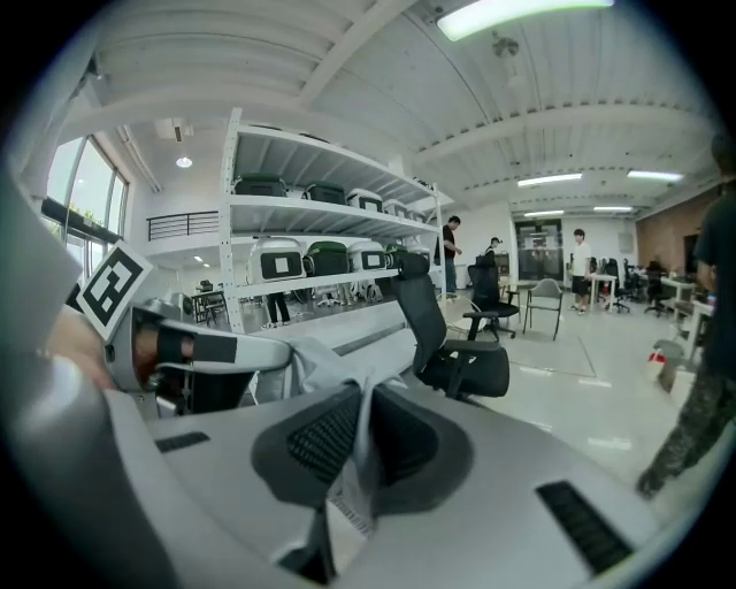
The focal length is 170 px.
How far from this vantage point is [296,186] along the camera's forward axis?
1.291 meters

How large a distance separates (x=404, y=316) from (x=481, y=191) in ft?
12.830

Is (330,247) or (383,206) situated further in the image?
(383,206)

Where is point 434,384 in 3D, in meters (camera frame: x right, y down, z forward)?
(0.371, 0.514, 0.913)

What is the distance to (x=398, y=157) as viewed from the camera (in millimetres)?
2000

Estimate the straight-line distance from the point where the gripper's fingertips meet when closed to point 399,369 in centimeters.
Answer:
146.2

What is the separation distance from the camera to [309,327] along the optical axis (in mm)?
1261

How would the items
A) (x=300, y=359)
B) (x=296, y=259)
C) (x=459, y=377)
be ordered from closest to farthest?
(x=300, y=359)
(x=459, y=377)
(x=296, y=259)

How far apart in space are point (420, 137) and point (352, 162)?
67.49 inches

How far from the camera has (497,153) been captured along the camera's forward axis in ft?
6.455

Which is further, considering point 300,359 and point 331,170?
point 331,170

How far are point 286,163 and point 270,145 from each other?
0.219 meters

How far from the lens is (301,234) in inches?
54.35

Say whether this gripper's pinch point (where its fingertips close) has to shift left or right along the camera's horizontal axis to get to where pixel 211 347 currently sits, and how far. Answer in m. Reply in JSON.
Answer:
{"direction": "left", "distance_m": 0.107}

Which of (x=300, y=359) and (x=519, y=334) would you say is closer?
(x=300, y=359)

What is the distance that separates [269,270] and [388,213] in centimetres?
107.3

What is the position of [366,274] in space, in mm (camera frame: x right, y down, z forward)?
(-25, -142, 1114)

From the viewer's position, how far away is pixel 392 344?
189.2 centimetres

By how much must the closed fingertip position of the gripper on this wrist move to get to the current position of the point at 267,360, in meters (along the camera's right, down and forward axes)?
(-0.074, -0.002, 0.015)

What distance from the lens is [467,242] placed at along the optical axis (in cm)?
440.6

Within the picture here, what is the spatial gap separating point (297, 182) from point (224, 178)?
796 mm

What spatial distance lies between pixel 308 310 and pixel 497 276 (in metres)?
3.561

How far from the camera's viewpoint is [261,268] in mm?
832

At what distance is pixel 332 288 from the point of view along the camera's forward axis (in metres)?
4.626

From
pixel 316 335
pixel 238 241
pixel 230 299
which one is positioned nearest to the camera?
pixel 230 299

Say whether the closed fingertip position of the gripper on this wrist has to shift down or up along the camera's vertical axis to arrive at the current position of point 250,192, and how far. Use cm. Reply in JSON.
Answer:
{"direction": "up", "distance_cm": 60.6}

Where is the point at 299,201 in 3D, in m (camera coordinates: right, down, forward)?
(-0.364, -0.489, 0.799)
